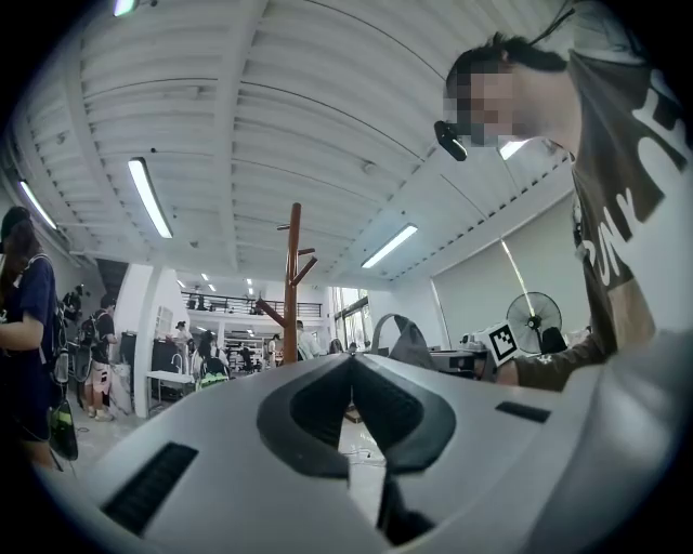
**If you measured straight from the point at (x=362, y=246) to the stand located at (x=290, y=282) with a ruler, what would you get? A rough figure will do. Tell me briefly.**
Roughly 8 ft in a straight line.

**As seen in the photo, which lies farther from the camera: the stand located at (x=290, y=282) or the point at (x=362, y=246)? Answer in a sentence.**
The point at (x=362, y=246) is more distant.

**From the viewpoint of this shot, is the point at (x=466, y=237) under 20 ft away? True or false?**
true

**What depth would a depth sensor at the camera report for the point at (x=259, y=331)? A rough figure will do. Tell me briefly.**
Maybe 16 ft.

**Next, the distance between the point at (x=250, y=294) and the point at (x=341, y=329). A rough figure will do. Tell me briefly.**
approx 11 ft

**Identify the one closer to the camera: the point at (x=469, y=205) or the point at (x=378, y=147). Answer in a sentence.**
The point at (x=378, y=147) is closer.

